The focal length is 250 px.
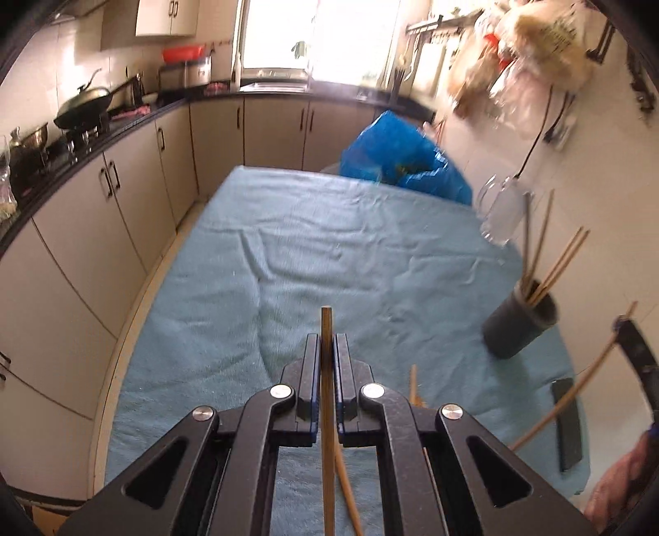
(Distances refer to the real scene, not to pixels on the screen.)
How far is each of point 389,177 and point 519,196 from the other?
47.2 cm

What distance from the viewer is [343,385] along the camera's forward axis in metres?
0.082

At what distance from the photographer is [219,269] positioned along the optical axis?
0.327 metres

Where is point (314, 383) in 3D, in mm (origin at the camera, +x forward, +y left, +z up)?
(85, 5, -38)

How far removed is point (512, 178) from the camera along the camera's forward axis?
0.433 meters

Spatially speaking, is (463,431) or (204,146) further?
(204,146)

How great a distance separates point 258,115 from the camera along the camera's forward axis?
1.187 meters

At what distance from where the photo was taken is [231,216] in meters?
0.406

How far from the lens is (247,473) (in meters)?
0.045

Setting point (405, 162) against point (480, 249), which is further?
point (405, 162)

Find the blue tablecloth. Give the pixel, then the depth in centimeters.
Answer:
(309,256), 37.0 centimeters

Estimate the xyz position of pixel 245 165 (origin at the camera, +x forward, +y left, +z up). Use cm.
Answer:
(143.7, 51.8, 69.9)

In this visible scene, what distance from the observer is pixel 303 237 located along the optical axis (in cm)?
39.7

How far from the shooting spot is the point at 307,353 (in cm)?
10.3

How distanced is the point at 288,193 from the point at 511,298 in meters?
0.426

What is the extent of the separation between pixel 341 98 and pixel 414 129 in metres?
0.686

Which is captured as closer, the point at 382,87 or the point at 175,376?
the point at 175,376

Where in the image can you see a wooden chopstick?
(326, 322)

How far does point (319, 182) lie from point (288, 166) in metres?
1.060
